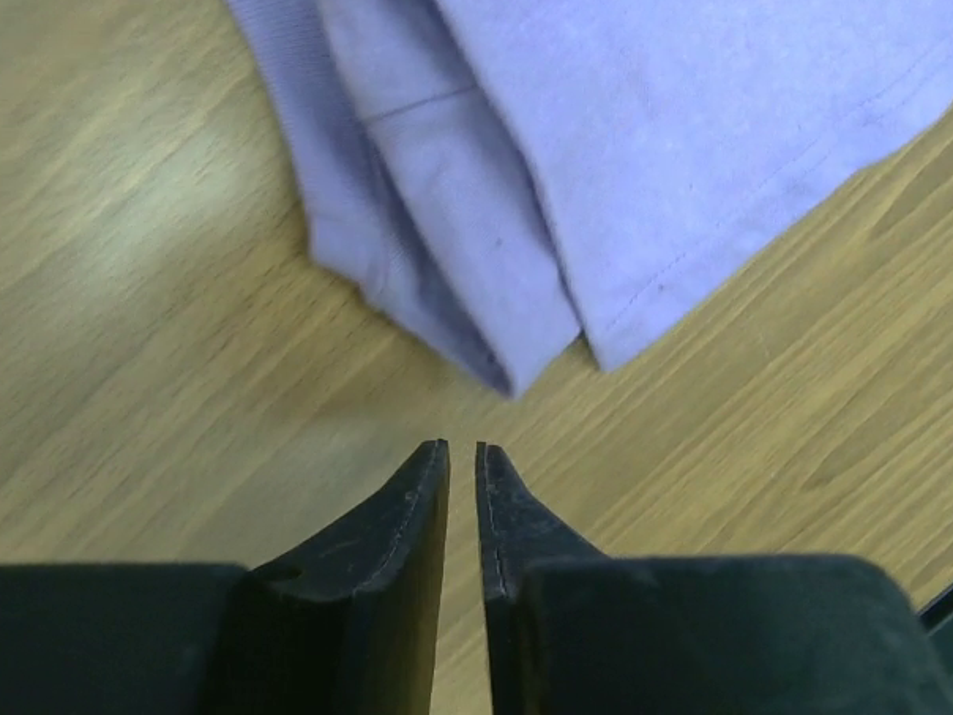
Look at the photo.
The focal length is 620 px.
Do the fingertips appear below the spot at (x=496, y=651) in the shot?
no
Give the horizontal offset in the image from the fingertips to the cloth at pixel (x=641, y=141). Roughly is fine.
right: 2 inches
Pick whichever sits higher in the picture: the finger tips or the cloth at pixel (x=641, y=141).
the cloth at pixel (x=641, y=141)
